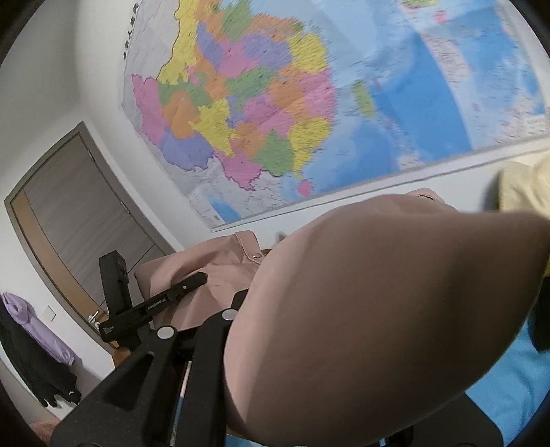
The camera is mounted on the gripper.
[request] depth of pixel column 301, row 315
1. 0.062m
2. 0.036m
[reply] 1
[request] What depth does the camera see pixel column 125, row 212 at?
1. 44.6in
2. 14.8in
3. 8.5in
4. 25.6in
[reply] 1
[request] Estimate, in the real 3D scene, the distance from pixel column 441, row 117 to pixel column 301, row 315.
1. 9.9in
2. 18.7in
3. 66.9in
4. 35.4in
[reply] 1
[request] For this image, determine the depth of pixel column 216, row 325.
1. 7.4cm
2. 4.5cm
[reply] 1
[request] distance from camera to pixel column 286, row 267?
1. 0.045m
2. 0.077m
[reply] 2
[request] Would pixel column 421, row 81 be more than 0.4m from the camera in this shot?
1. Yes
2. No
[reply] 2
